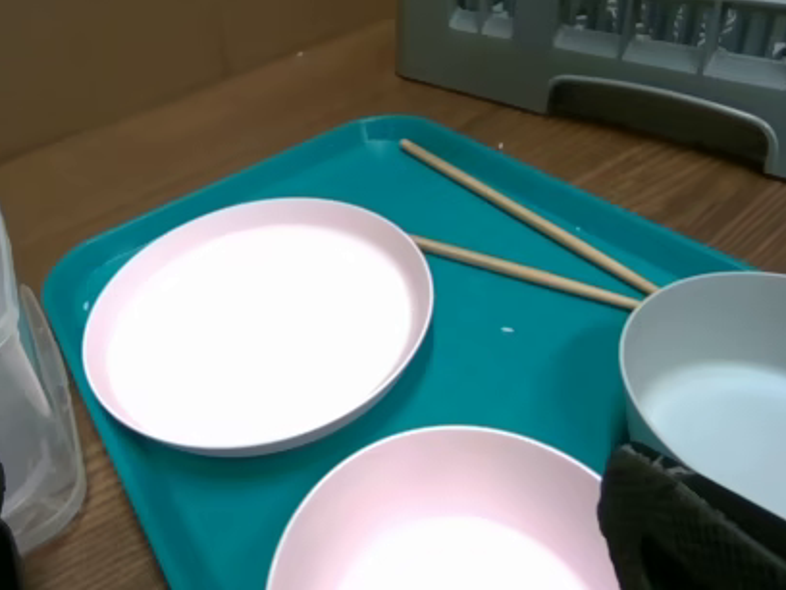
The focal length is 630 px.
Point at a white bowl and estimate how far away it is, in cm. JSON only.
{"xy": [459, 506], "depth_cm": 22.7}
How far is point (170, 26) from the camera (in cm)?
60.5
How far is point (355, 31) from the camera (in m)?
0.711
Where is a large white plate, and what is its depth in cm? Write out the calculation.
Position in the image: (261, 317)
Endpoints: (85, 371), (431, 284)
Span in pixels = √((431 − 85)² + (371 − 284)²) = 357 px
Physical span ≈ 18.2 cm
Depth = focal length × physical span / span in pixels = 630 × 18.2 / 357 = 32.1 cm
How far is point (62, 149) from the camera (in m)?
0.581
